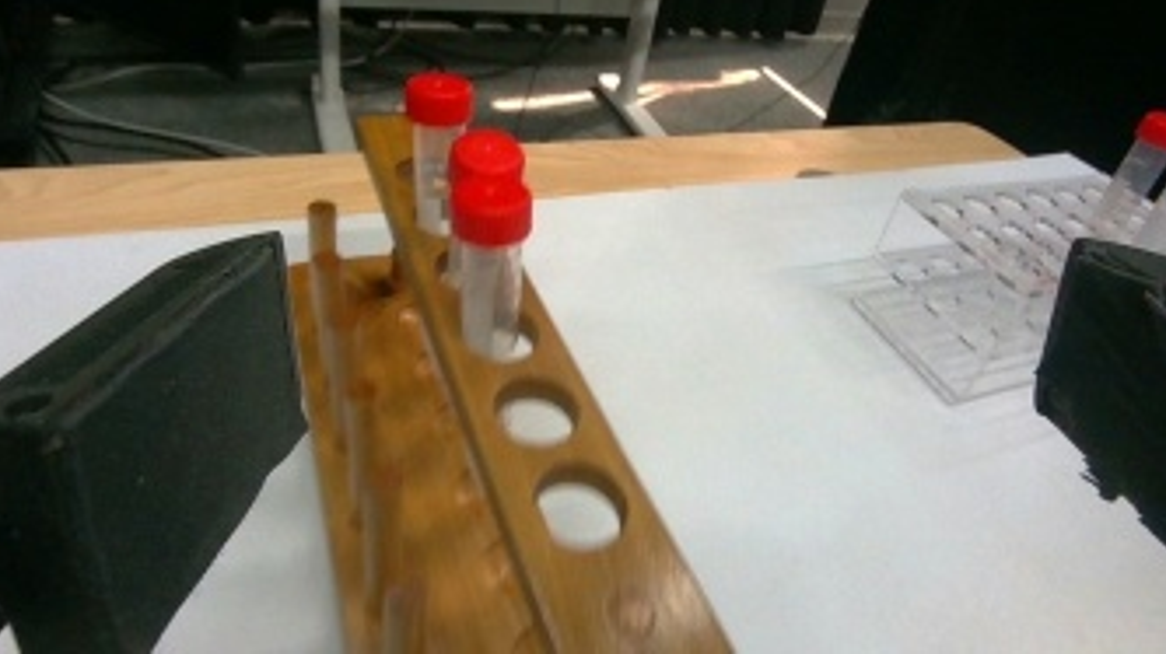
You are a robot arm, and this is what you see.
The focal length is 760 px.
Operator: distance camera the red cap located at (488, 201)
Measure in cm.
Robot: 19.0 cm
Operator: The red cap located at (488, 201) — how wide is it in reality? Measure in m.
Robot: 0.019 m
